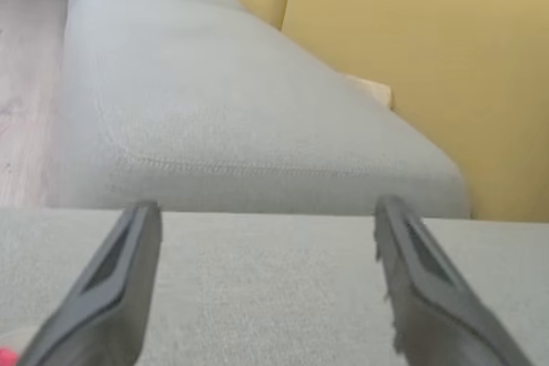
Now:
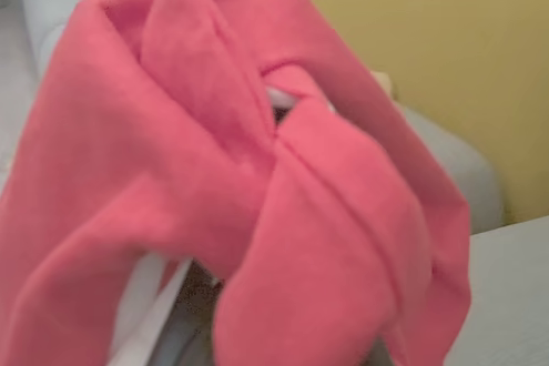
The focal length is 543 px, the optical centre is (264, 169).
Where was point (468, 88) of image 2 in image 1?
[460, 105]
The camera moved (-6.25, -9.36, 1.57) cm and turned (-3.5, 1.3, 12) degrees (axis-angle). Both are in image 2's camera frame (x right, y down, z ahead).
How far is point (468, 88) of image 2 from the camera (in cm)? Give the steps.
Match in image 1: (460, 105)
Lens distortion: small
Without the rotation = (460, 105) rotated by (3.5, -1.3, -12) degrees = (427, 34)
Parallax in y = 34 − 88 = -54 px
Pixels from centre = 34 − 169 = -135 px
Depth = (focal length × move down − pixels from centre × move ahead) / parallax = (543 × (-9.36) − (-135) × 1.57) / (-54) = (-5082.48 − (-211.95)) / (-54) = -4870.53 / (-54) = 90.2 cm
